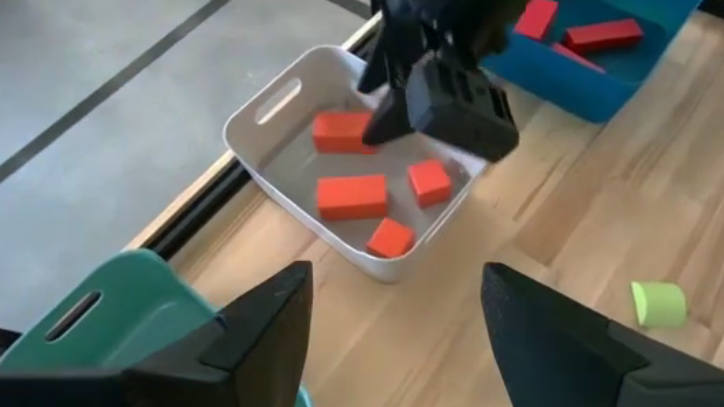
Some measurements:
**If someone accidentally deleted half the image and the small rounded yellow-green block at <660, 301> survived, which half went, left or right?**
Left

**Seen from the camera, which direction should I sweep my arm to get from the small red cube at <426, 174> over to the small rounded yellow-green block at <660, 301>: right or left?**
Right

